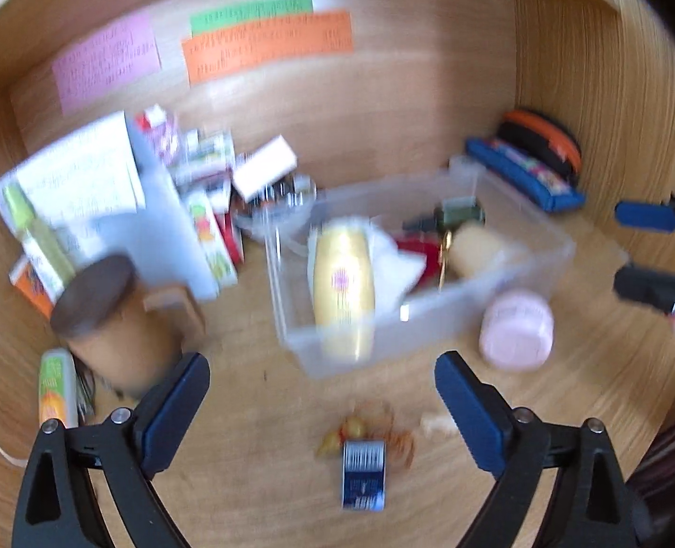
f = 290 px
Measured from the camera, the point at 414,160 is 0.43m away.
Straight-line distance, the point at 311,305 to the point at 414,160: 0.30m.
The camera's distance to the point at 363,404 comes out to 0.21m.
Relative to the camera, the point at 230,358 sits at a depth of 0.24m.
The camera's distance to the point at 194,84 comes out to 0.26m.
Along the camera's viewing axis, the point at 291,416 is 0.20m out.
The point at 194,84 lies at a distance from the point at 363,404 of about 0.38m.
